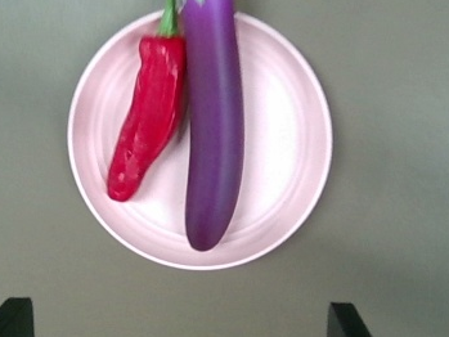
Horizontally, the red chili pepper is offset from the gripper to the left.
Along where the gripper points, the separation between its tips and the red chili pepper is 0.20 metres.
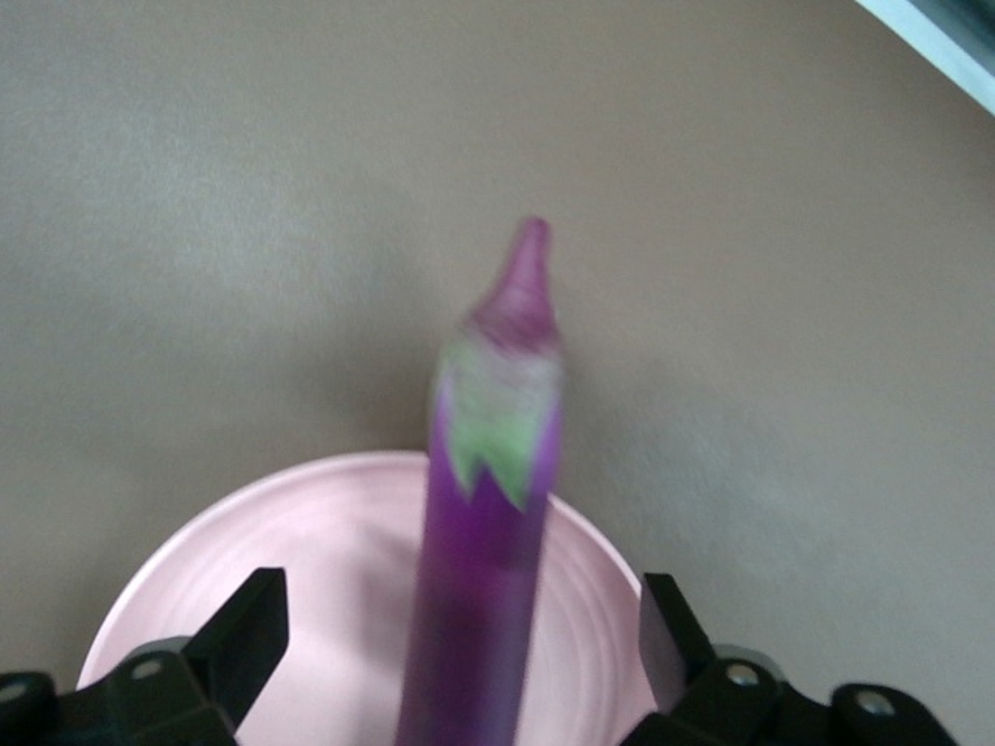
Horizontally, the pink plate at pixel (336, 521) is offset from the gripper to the left.
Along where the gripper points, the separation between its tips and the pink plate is 0.04 metres.
